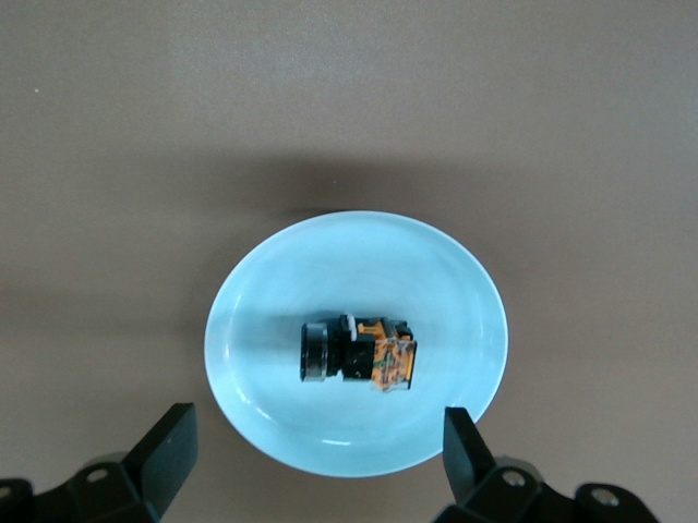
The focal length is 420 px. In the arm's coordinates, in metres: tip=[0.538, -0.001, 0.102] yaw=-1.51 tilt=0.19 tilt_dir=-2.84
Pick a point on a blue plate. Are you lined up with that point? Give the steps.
Blue plate: at (273, 293)
Where the gripper would land: (324, 310)
Offset right in the picture ≈ -0.030 m
Offset up in the picture ≈ 0.013 m
Picture right, in the arm's axes = (cos(yaw), sin(yaw)) = (cos(-1.51), sin(-1.51)) = (0.061, -0.998)
Picture up, in the arm's axes = (-sin(yaw), cos(yaw)) = (0.998, 0.061)
Move = offset right × picture right + offset up × picture up = -0.030 × (0.061, -0.998) + 0.013 × (0.998, 0.061) = (0.011, 0.031) m
Goal = tip + move = (0.538, -0.001) + (0.011, 0.031) = (0.549, 0.030) m
Distance to move = √(0.011² + 0.031²) = 0.033 m
Lined up (within 0.02 m)? 0.033 ≥ 0.02, so no
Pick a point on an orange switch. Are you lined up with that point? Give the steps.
Orange switch: at (357, 354)
Where the gripper would land: (324, 310)
Offset right in the picture ≈ 0.018 m
Offset up in the picture ≈ -0.015 m
Picture right, in the arm's axes = (cos(yaw), sin(yaw)) = (cos(-1.51), sin(-1.51)) = (0.061, -0.998)
Picture up, in the arm's axes = (-sin(yaw), cos(yaw)) = (0.998, 0.061)
Move = offset right × picture right + offset up × picture up = 0.018 × (0.061, -0.998) + (-0.015) × (0.998, 0.061) = (-0.014, -0.019) m
Goal = tip + move = (0.538, -0.001) + (-0.014, -0.019) = (0.524, -0.020) m
Distance to move = √((-0.014)² + (-0.019)²) = 0.024 m
Lined up (within 0.02 m)? 0.024 ≥ 0.02, so no
